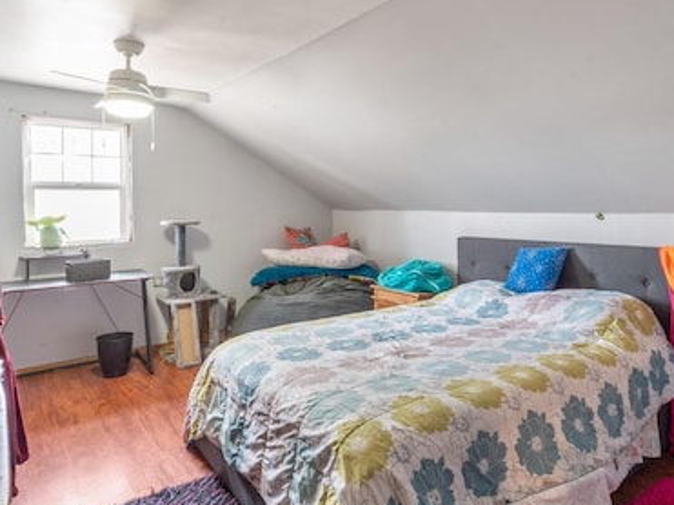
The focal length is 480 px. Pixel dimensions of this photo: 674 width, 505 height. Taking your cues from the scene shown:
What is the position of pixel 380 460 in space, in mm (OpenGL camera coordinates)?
(139, -616, -1506)

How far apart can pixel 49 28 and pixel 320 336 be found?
2.27 meters

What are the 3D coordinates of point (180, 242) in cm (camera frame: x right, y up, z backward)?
(-138, 11, -449)

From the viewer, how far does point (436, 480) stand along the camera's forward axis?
1559mm

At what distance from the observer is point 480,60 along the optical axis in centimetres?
228

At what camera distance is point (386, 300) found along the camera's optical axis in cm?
415

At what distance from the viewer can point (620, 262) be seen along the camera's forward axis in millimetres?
2836

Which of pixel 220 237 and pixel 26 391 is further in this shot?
pixel 220 237

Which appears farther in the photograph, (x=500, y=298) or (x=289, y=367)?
(x=500, y=298)

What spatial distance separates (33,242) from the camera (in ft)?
13.7

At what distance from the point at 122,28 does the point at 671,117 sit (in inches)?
113

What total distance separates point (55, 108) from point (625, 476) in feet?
15.6

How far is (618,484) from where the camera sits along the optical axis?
216 cm

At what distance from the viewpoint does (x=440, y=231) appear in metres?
4.34

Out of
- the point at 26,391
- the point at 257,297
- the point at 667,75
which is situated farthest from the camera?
the point at 257,297

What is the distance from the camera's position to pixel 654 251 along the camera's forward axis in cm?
268

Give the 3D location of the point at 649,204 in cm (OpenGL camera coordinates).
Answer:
(187, 29, -271)

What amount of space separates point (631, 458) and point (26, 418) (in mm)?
3546

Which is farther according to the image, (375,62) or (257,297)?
(257,297)

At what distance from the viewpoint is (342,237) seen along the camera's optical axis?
5336 mm

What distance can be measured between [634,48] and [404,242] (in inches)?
122

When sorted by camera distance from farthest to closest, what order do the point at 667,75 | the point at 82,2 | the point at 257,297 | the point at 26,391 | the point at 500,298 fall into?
1. the point at 257,297
2. the point at 26,391
3. the point at 500,298
4. the point at 82,2
5. the point at 667,75

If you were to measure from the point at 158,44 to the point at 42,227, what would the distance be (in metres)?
1.98
